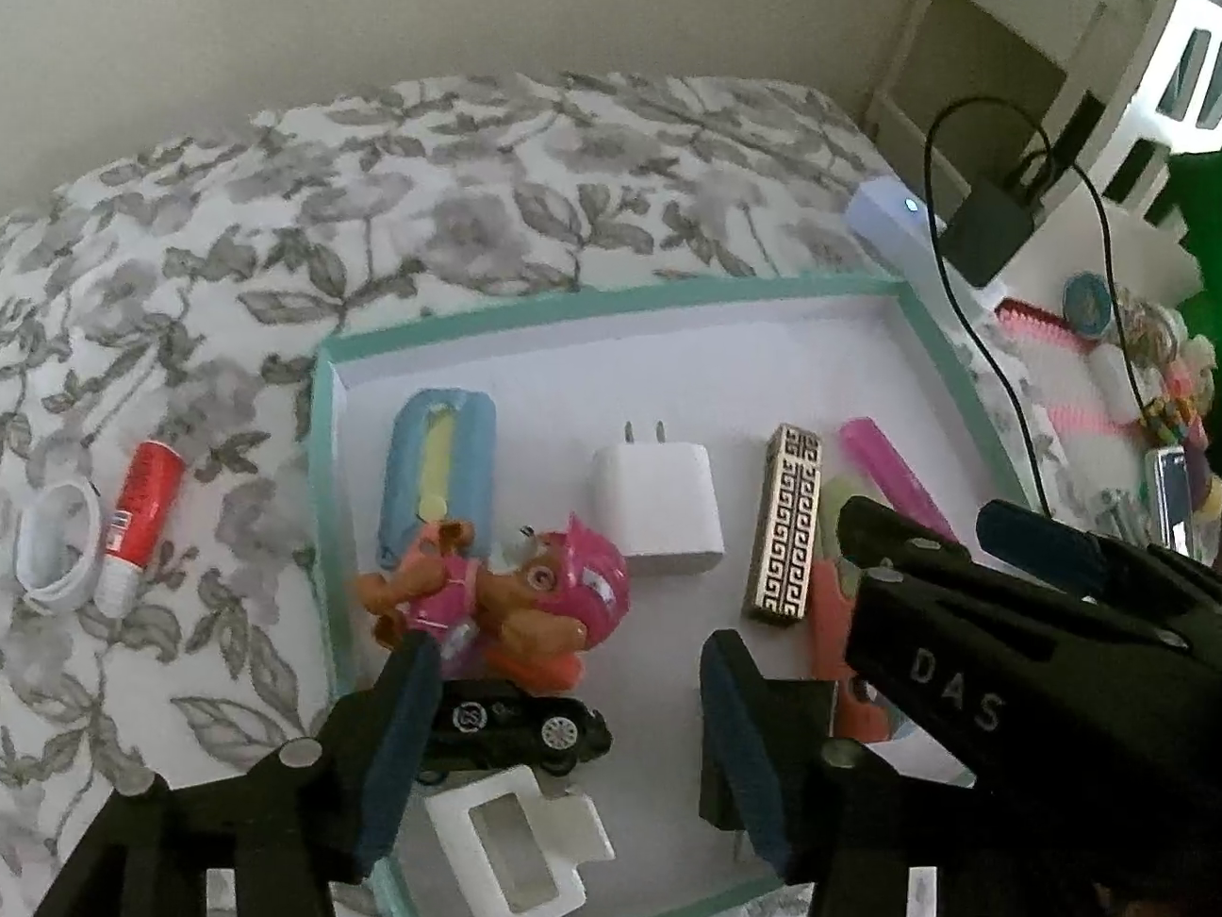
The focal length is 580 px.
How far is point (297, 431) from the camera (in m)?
0.225
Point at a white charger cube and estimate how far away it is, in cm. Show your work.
Position in the image: (654, 491)
Edges: (596, 518), (716, 498)
Span in the image = √((716 − 596)² + (518 − 498)²) = 122 px
Real span ≈ 4.2 cm
Depth = focal length × real span / span in the image = 580 × 4.2 / 122 = 20.0 cm
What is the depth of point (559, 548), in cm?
14.9
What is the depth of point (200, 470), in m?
0.215
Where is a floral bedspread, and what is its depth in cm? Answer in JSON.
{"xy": [173, 291], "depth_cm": 25.4}
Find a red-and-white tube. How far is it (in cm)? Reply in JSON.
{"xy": [152, 482], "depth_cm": 19.1}
